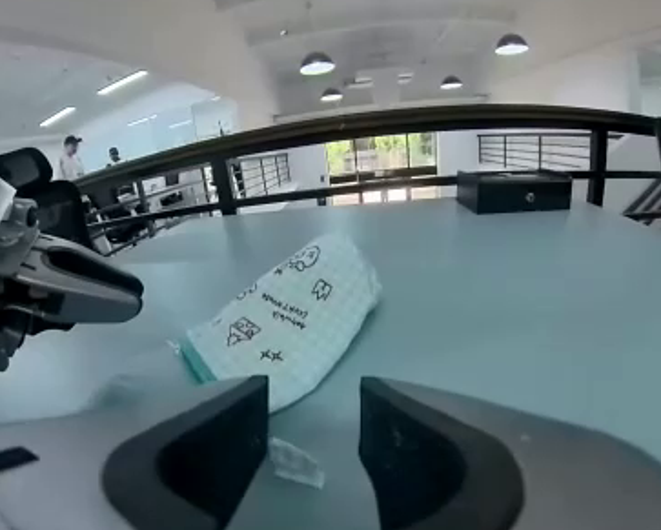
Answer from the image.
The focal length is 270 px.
[INFO] point x=119, y=181 depth value: 0.900 m
[INFO] point x=403, y=290 farther than the pouch at x=283, y=305 by: 0.089 m
[INFO] more distant: point x=549, y=308 or point x=339, y=6: Point x=339, y=6
[INFO] camera range to point x=164, y=314: 0.317 m
[INFO] point x=437, y=381 observed depth: 0.196 m
[INFO] viewer distance to point x=79, y=42: 1.488 m
